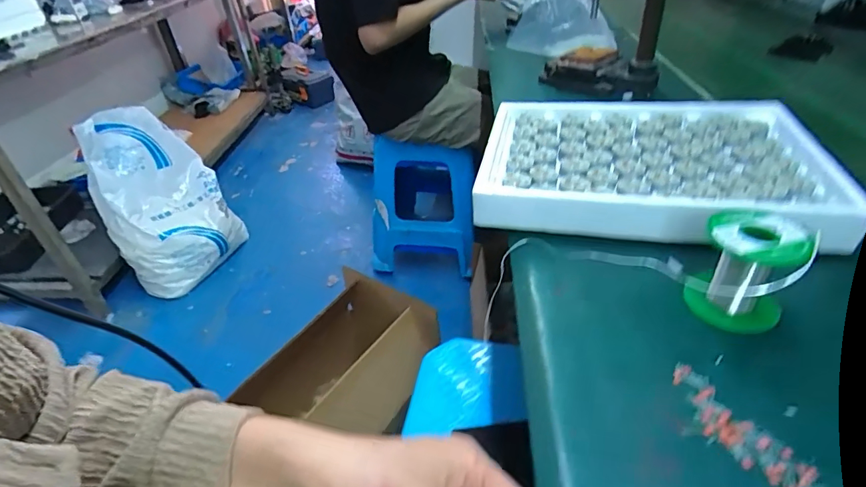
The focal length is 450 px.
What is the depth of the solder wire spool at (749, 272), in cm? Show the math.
Opposite edges: (772, 213), (726, 330)
Actual size ≈ 10.0 cm
Size in the image = √((772 − 726)² + (330 − 213)²) = 126 px
Distance = focal length × actual size / size in the image = 450 × 10.0 / 126 = 35.7 cm
